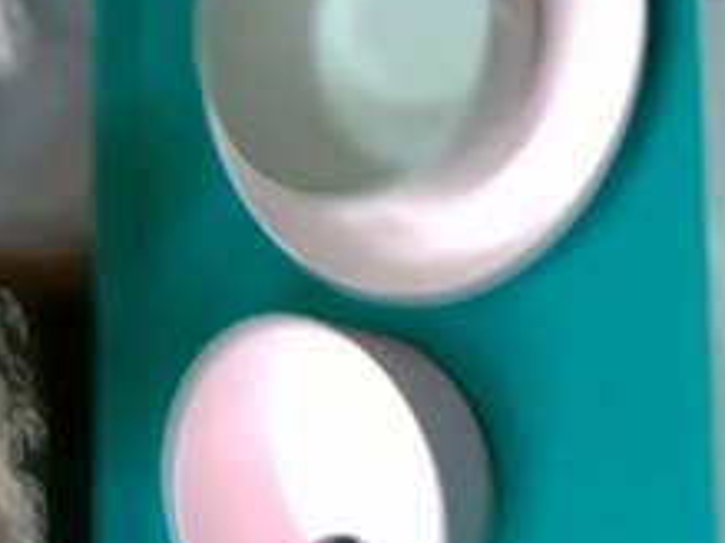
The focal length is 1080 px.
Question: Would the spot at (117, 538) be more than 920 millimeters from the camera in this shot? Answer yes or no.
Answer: No

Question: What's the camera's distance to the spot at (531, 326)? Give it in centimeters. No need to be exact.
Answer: 37 centimeters

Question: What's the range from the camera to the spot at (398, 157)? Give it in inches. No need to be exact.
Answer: 15 inches

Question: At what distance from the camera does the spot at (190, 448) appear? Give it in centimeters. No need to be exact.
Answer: 41 centimeters

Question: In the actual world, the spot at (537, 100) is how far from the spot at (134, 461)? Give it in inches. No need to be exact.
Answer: 10 inches

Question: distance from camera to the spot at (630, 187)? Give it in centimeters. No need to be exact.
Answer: 34 centimeters

